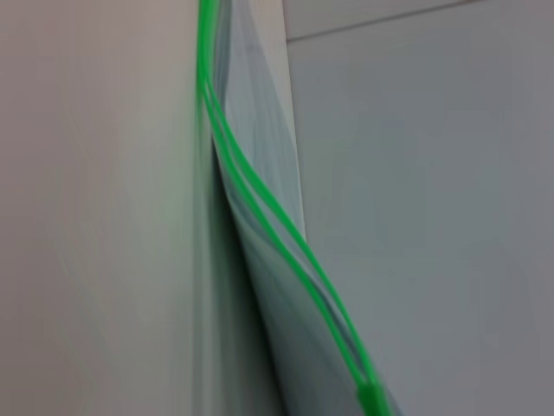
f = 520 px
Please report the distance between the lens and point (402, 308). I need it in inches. 17.8 inches
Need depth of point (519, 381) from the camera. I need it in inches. 16.4 inches
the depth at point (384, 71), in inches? 21.1 inches
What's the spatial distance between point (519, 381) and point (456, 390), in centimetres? 4.8 centimetres
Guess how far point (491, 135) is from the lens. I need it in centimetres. 49.2 centimetres
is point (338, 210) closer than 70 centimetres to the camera yep
